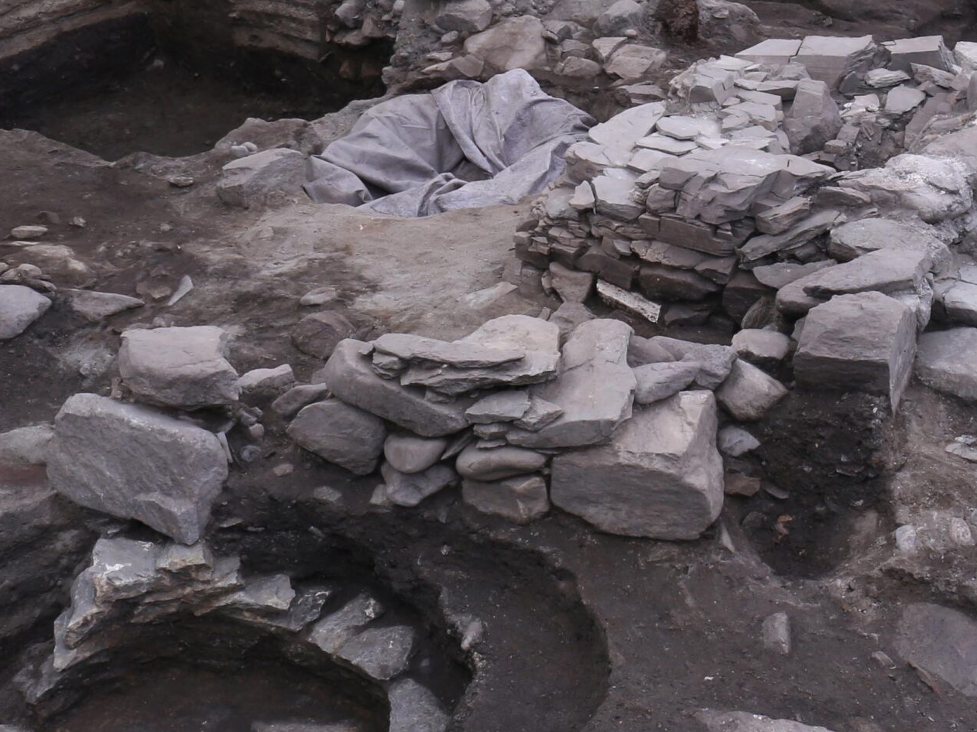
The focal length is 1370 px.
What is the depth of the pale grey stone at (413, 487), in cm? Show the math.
Edge pixels: (382, 477), (457, 479)
Physical span ≈ 23.3 cm
Apparent span = √((457 - 382)² + (479 - 477)²) = 75 px
Distance = focal length · physical span / apparent span = 1370 · 23.3 / 75 = 425.6 cm
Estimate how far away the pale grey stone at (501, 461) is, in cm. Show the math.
Edge pixels: (455, 462), (546, 464)
Physical span ≈ 27.7 cm
Apparent span = √((546 - 455)² + (464 - 462)²) = 91 px
Distance = focal length · physical span / apparent span = 1370 · 27.7 / 91 = 417.0 cm
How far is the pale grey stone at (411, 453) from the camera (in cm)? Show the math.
Edge pixels: (382, 447), (442, 455)
Physical span ≈ 18.9 cm
Apparent span = √((442 - 382)² + (455 - 447)²) = 61 px
Distance = focal length · physical span / apparent span = 1370 · 18.9 / 61 = 424.5 cm
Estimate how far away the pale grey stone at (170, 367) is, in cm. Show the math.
Edge pixels: (117, 374), (239, 375)
Physical span ≈ 38.3 cm
Apparent span = √((239 - 117)² + (375 - 374)²) = 122 px
Distance = focal length · physical span / apparent span = 1370 · 38.3 / 122 = 430.1 cm
